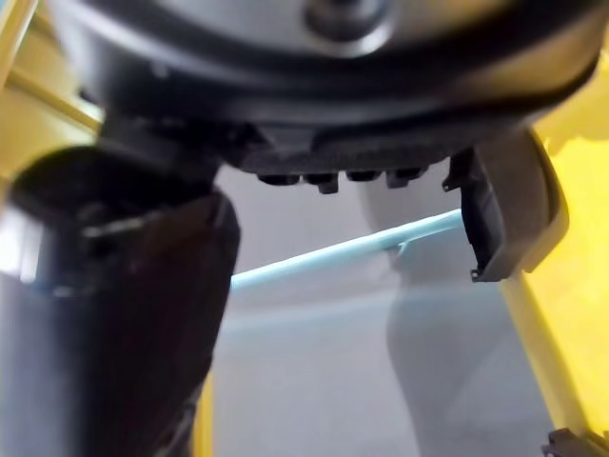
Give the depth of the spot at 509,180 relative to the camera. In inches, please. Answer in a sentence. Relative to the camera, the spot at 509,180 sits at a depth of 6.5 in.
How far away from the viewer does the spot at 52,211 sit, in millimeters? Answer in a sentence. The spot at 52,211 appears at a camera distance of 39 mm.
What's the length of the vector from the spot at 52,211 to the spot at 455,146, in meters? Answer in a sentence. distance from the spot at 52,211 to the spot at 455,146 is roughly 0.070 m
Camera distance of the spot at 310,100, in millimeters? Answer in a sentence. The z-distance from the camera to the spot at 310,100 is 50 mm.
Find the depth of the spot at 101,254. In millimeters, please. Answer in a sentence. The depth of the spot at 101,254 is 40 mm.
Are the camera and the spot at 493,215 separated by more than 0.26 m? no
